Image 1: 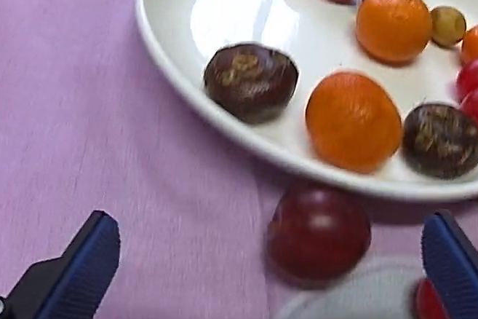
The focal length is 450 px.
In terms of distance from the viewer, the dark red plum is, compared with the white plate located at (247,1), closer.
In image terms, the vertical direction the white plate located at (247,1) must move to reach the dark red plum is down.
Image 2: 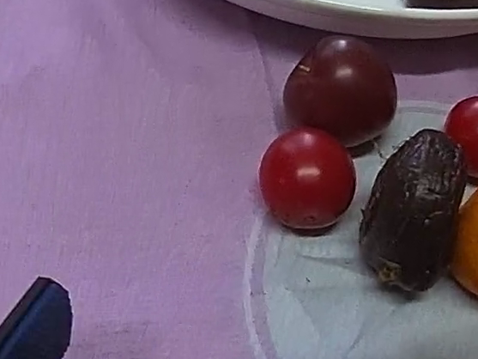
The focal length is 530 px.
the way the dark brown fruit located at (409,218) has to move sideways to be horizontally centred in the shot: left.
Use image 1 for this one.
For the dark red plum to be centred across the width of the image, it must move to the left.
